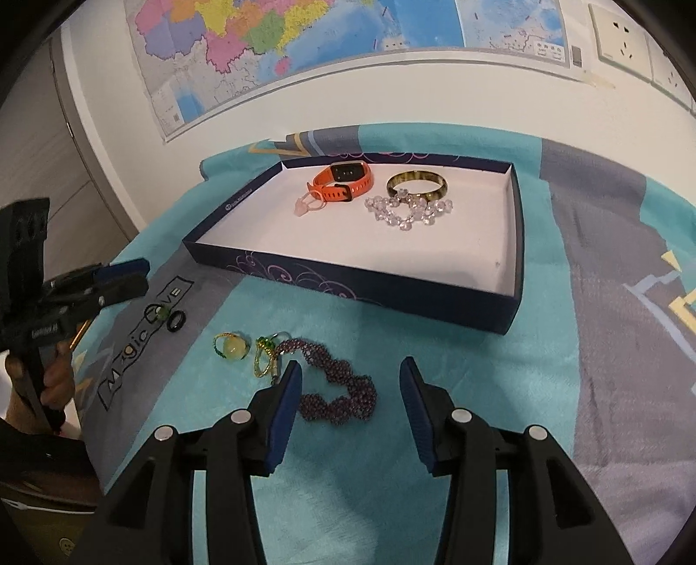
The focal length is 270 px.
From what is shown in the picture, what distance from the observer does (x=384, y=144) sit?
12.87 inches

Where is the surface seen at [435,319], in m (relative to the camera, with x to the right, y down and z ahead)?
(0.050, 0.011, 0.149)

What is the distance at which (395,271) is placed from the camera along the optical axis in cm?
18.2

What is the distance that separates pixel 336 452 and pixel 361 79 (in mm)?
419

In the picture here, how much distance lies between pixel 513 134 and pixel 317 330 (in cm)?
32.7

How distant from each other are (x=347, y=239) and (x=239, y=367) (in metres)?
0.131

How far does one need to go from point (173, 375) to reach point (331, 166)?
0.270 metres

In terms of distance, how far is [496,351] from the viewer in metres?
0.127

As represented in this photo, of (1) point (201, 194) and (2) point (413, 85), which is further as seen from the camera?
(1) point (201, 194)

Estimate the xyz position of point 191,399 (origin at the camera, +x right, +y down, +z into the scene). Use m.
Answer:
(-0.107, 0.067, 0.149)

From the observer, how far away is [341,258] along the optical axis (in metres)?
0.204

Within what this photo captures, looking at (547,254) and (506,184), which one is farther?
(506,184)

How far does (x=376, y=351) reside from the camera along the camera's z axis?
5.75 inches

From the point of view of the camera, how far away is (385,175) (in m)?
0.275

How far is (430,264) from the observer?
0.586ft

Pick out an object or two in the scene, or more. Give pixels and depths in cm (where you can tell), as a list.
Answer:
- small pink ring [308,204]
- yellow-bead ring [229,346]
- orange watch [346,180]
- dark blue box lid [348,290]: 16.7 cm
- purple bead bracelet [339,387]
- gold-brown bangle [418,184]

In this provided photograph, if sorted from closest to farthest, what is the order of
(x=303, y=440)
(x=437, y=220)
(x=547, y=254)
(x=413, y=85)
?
(x=303, y=440)
(x=547, y=254)
(x=437, y=220)
(x=413, y=85)

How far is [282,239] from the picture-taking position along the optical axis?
242 millimetres
